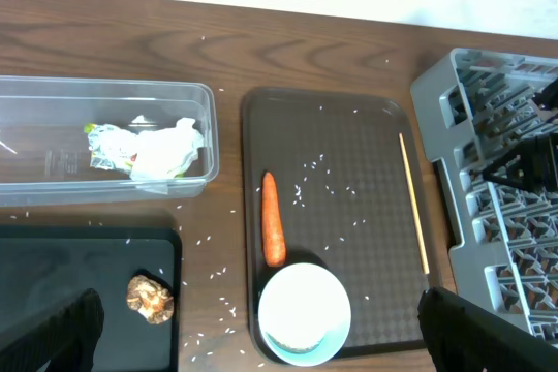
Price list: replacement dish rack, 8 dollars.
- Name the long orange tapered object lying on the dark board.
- A carrot
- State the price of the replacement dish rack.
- 8 dollars
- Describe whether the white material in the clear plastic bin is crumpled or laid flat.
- It is crumpled up.
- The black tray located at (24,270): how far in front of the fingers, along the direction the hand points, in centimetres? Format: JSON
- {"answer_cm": 24.5}
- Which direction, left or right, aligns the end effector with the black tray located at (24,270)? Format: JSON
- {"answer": "left"}
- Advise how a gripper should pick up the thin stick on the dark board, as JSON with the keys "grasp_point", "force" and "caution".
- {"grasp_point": "near the middle, with the jaws closing across its narrow width", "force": "light", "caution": "it is thin, so avoid bending it or pressing hard into the board"}
